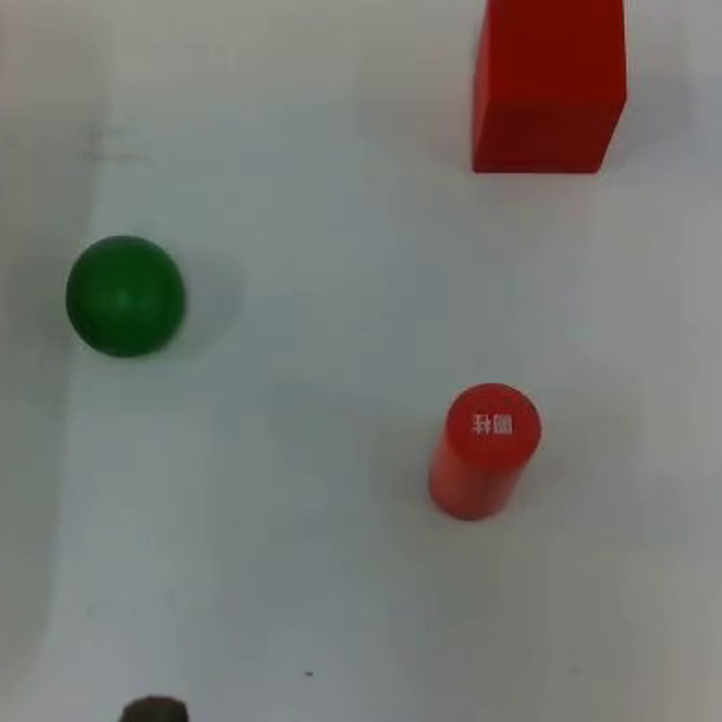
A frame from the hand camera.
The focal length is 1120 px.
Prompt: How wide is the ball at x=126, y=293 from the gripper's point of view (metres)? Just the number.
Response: 0.044

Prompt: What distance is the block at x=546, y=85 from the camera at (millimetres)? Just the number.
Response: 394

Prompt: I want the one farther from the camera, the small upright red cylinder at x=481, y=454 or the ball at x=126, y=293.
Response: ball

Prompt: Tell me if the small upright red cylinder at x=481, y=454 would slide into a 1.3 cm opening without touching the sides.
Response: no

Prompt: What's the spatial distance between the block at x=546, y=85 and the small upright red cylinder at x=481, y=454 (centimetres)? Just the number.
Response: 14.4

